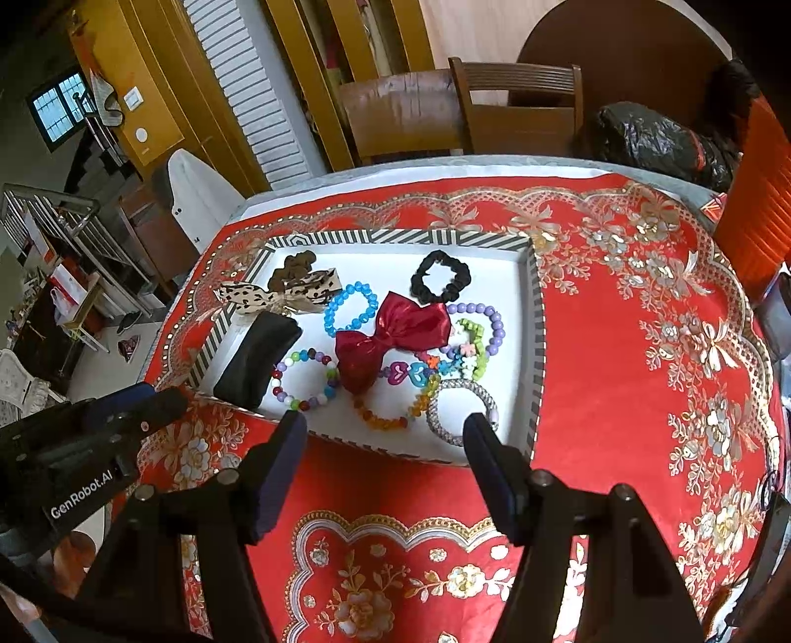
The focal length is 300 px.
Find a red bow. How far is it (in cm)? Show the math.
Position in the image: (408, 327)
Opposite edges: (337, 364), (442, 304)
Span in pixels = √((442 − 337)² + (364 − 304)²) = 121 px
Physical span ≈ 10.7 cm
Depth = focal length × physical span / span in pixels = 300 × 10.7 / 121 = 26.5 cm
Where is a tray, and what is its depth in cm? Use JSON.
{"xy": [383, 259], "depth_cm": 34.6}
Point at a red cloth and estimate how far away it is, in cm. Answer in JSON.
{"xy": [636, 409], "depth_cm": 18.9}
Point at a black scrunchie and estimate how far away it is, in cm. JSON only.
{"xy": [462, 280], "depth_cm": 29.5}
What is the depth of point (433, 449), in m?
0.219
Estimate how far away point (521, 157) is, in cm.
44.1
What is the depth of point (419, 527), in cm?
19.1
